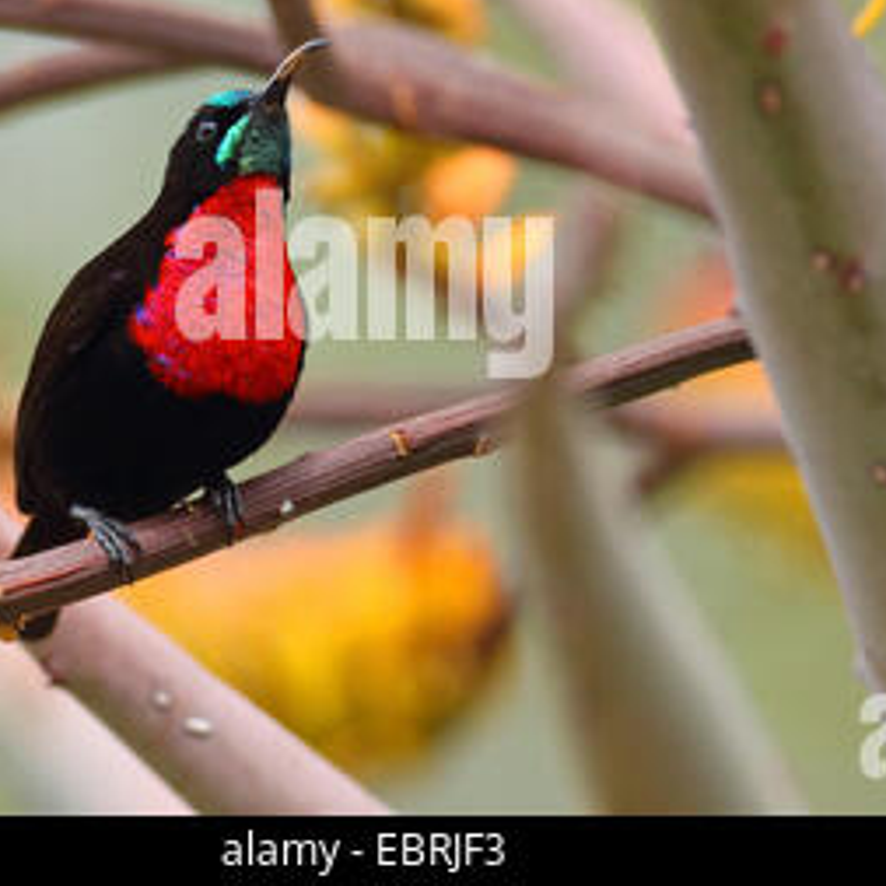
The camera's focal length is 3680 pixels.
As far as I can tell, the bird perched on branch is 74 cm from the camera.
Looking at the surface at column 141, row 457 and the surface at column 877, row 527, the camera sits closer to the surface at column 877, row 527.
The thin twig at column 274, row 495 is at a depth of 66 cm.
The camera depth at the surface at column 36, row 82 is 95 cm.
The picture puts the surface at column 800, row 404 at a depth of 58 cm.
